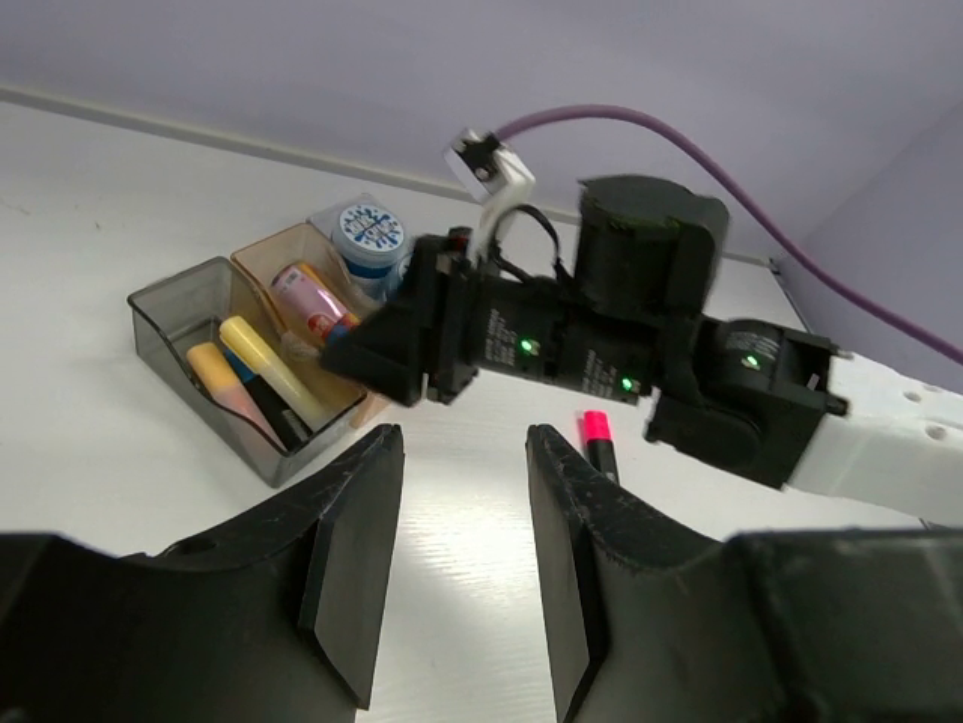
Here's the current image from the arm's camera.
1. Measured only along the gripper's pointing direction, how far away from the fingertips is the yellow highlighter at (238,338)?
Around 21.5 cm.
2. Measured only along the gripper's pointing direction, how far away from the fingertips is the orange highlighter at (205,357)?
Around 20.6 cm.
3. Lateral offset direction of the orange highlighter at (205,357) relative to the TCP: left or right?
Left.
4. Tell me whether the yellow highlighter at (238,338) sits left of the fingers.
Yes.
